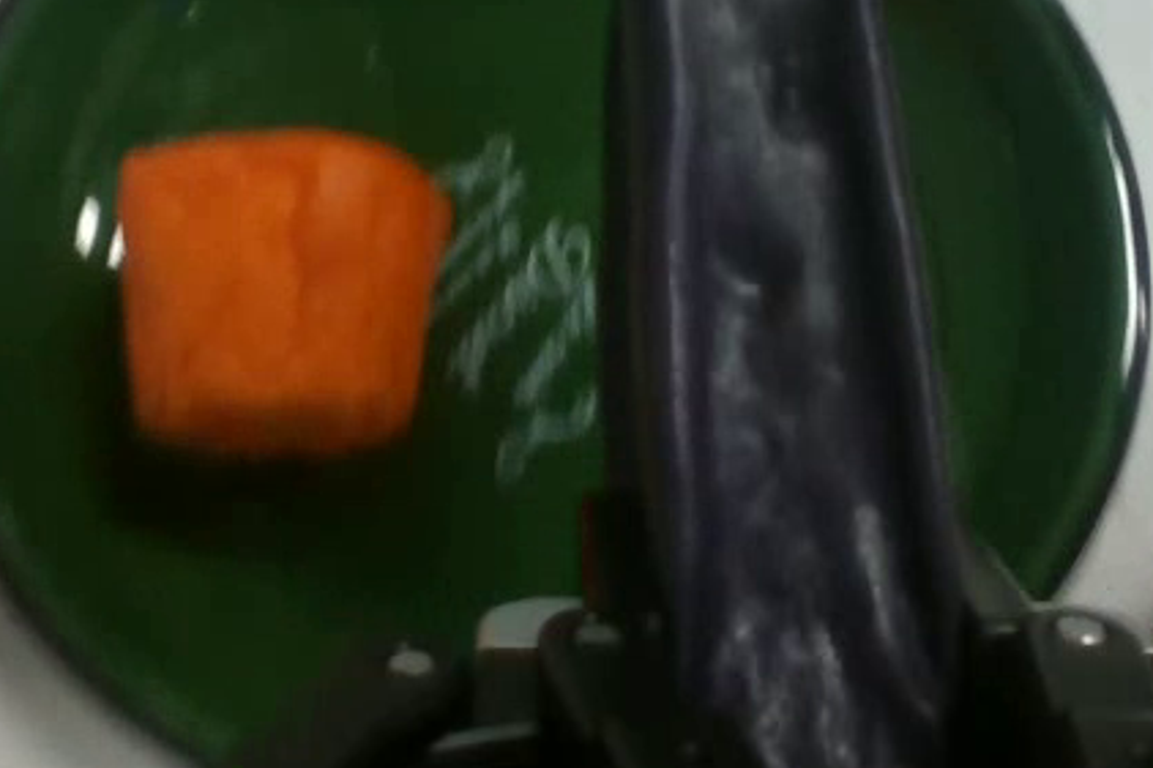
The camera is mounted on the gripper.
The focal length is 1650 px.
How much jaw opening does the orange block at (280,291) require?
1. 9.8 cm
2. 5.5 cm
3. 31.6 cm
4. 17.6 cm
2
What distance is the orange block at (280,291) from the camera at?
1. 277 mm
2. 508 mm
1
